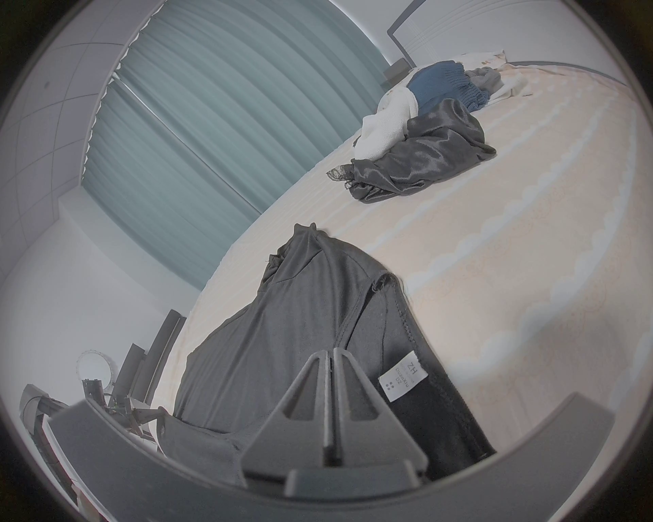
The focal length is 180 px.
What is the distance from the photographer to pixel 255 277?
0.431 metres

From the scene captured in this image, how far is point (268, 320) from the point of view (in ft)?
0.822

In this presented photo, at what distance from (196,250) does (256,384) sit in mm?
2214

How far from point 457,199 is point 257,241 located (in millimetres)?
687

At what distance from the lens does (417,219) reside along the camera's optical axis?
18.3 cm

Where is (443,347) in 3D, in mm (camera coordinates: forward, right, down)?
(97, 77, 57)

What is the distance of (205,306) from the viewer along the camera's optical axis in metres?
0.685

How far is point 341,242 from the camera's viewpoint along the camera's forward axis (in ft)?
0.795

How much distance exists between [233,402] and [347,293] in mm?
214

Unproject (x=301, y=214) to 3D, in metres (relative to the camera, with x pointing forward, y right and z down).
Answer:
(0.500, -0.072, -0.136)

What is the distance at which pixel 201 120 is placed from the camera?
1016mm

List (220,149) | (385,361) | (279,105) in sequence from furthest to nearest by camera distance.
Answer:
(220,149)
(279,105)
(385,361)

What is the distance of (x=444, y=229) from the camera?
0.150 m

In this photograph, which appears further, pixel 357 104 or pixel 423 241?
pixel 357 104

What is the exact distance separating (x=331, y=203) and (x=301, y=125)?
1.245 m

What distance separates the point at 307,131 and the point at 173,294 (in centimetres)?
250.4

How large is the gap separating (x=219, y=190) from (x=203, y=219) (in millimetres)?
387

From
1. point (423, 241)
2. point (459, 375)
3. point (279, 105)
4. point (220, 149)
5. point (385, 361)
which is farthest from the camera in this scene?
point (220, 149)

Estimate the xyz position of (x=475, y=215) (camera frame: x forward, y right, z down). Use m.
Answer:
(0.131, 0.140, -0.042)

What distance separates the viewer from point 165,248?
1.732 meters

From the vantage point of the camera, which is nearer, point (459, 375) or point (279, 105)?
point (459, 375)

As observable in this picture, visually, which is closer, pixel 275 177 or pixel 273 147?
pixel 273 147

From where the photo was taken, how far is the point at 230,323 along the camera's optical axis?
342 mm
